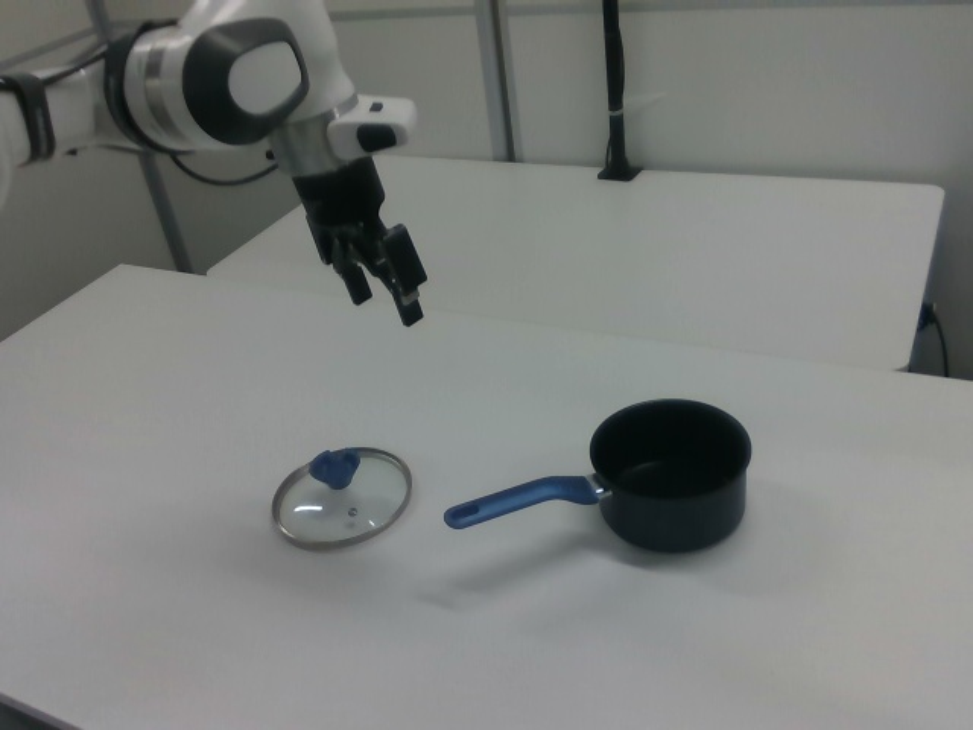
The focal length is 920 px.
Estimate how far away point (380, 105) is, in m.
0.810
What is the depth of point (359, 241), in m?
0.860
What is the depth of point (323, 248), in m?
0.932
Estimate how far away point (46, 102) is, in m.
0.694
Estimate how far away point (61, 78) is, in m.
0.711
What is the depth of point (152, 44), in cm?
70.7
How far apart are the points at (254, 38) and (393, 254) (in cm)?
21.7
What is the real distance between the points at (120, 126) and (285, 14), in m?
0.160
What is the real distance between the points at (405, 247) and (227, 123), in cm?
19.9
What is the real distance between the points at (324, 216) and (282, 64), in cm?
15.4
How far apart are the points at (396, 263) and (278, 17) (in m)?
0.226
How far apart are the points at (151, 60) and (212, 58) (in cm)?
5.6
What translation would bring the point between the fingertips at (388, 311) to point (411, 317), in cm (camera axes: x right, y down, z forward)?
2.7, 0.9, -4.9
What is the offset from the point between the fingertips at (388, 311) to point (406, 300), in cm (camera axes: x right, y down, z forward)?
2.3, -0.7, -5.9
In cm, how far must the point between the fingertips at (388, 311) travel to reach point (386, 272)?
7.5
